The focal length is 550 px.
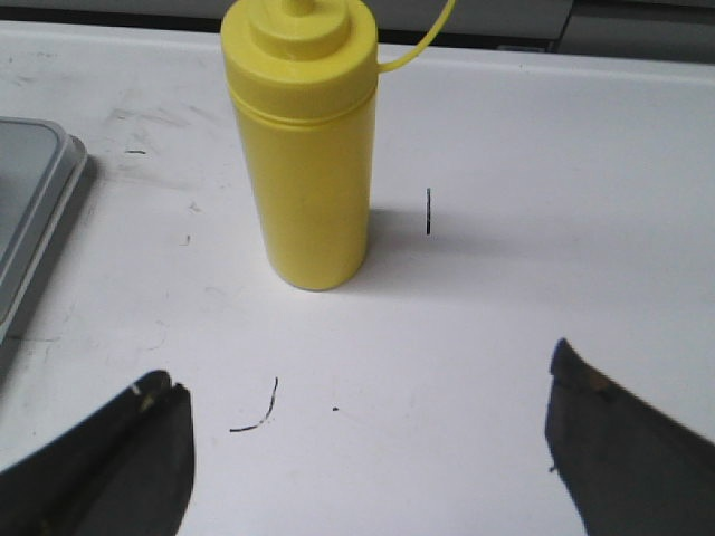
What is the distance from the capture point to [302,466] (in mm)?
286

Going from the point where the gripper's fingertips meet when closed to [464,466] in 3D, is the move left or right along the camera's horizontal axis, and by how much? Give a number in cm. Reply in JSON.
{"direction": "right", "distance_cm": 5.4}

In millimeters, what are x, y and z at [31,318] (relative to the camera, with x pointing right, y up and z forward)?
(-188, -37, 324)

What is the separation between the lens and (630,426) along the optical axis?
0.277 ft

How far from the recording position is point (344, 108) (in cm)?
21.2

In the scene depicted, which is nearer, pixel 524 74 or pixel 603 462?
pixel 603 462

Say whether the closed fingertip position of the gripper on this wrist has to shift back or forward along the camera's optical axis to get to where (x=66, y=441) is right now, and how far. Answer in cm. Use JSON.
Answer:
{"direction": "back", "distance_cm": 3.2}

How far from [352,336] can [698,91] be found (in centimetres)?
34.3

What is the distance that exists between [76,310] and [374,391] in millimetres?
182

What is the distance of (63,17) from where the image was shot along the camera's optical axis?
0.464 meters

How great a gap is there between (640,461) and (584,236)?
0.307 m

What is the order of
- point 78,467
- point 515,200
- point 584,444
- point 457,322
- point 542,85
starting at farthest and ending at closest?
1. point 542,85
2. point 515,200
3. point 457,322
4. point 584,444
5. point 78,467

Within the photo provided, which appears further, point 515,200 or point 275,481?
point 515,200

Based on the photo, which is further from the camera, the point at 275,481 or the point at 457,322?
the point at 457,322

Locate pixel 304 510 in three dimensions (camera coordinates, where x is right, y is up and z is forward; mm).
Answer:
(-25, -127, 275)

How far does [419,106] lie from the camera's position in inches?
16.64

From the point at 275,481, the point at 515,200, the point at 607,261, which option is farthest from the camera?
the point at 515,200

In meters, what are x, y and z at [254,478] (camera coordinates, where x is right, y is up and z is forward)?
(-0.051, -0.114, 0.282)

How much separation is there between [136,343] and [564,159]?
312 millimetres

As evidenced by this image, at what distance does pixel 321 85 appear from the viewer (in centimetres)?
19.9

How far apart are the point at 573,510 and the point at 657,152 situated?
0.262m

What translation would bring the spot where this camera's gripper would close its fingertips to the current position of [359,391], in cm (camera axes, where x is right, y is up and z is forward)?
(0.0, -4.4, 19.1)

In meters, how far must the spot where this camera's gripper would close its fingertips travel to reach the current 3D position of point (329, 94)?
0.126

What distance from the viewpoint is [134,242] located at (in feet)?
1.159

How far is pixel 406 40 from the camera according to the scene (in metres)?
0.466

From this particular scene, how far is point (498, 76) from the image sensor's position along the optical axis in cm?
44.1

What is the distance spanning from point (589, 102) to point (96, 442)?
17.05 inches
